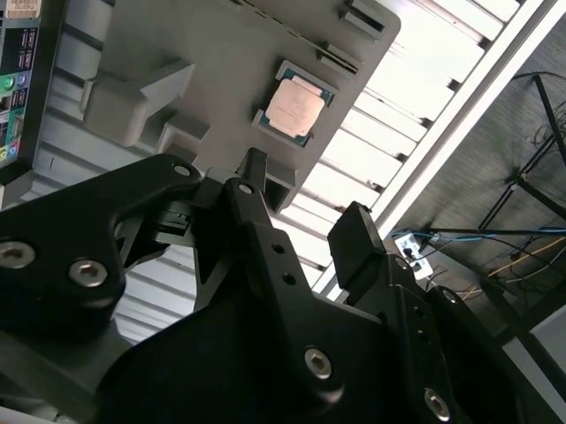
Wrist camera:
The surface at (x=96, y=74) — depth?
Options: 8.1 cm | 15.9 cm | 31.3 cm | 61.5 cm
31.3 cm
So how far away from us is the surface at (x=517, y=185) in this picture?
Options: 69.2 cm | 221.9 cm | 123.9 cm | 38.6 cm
123.9 cm
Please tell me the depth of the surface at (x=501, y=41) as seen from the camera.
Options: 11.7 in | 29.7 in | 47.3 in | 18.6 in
11.7 in
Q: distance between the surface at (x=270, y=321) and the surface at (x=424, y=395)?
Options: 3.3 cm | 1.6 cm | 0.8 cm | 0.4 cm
3.3 cm
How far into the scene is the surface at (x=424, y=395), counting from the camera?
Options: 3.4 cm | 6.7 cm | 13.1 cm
6.7 cm
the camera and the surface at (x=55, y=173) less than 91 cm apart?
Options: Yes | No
Yes
